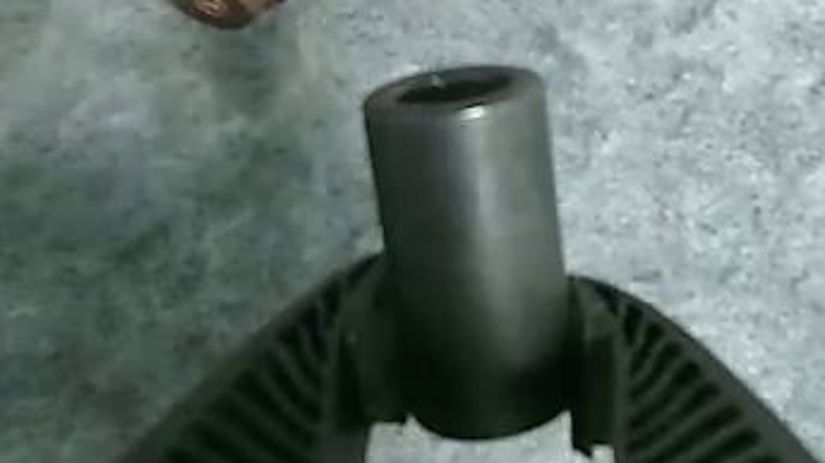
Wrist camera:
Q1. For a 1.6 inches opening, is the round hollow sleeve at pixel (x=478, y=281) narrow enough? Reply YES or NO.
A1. YES.

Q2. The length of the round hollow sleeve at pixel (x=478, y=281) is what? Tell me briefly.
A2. About 1.5 inches, I think.

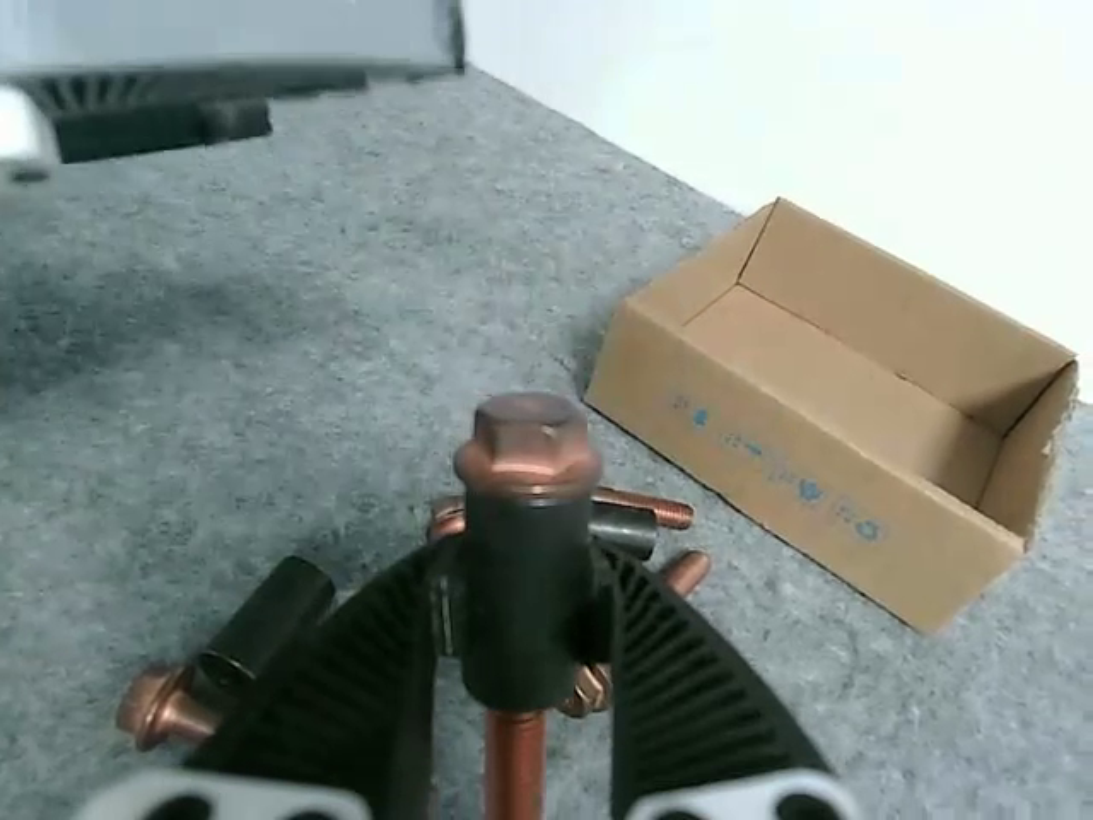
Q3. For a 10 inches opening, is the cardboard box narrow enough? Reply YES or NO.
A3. YES.

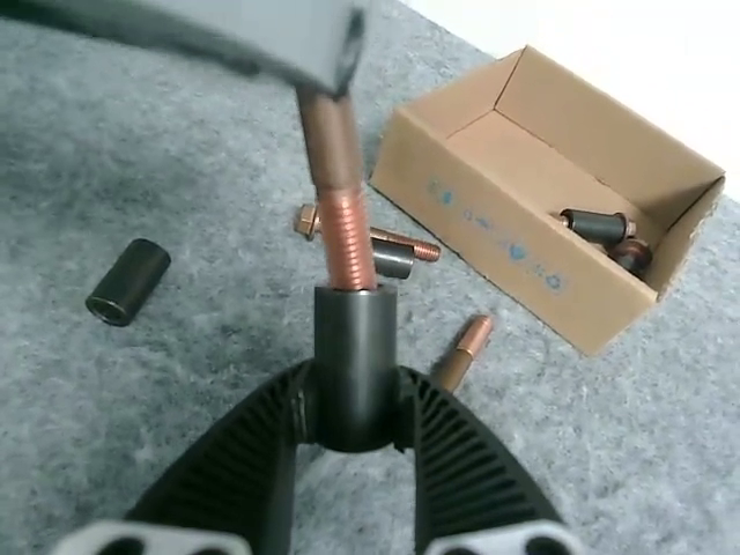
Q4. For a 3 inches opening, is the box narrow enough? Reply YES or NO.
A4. NO.

